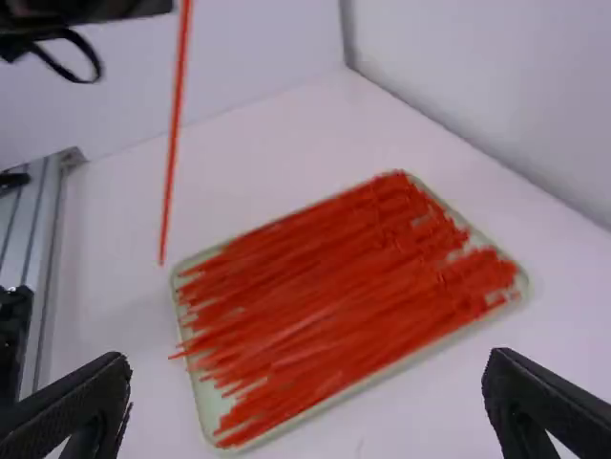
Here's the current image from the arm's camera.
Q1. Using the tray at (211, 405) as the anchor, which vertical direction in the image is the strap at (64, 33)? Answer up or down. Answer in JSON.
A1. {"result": "up"}

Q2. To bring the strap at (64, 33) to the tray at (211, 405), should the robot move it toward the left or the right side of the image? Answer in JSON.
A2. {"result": "right"}

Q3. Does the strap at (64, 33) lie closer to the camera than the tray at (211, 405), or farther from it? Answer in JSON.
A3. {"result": "closer"}

